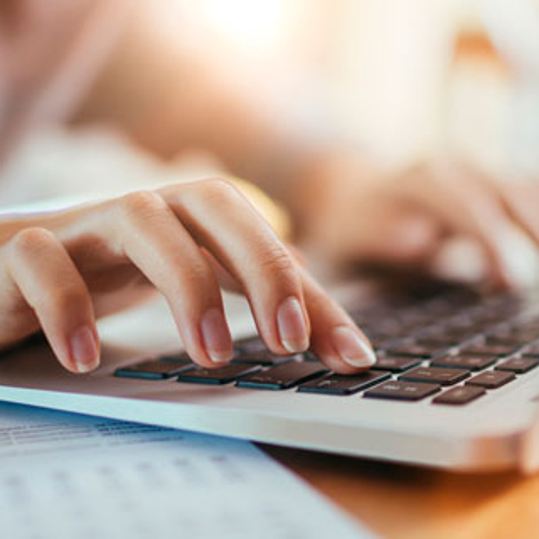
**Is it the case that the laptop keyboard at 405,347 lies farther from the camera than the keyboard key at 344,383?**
yes

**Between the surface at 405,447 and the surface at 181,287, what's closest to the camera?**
the surface at 405,447

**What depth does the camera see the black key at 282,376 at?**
31.1 cm

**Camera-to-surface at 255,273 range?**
31.6 cm

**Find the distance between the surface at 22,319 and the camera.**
34.0 cm

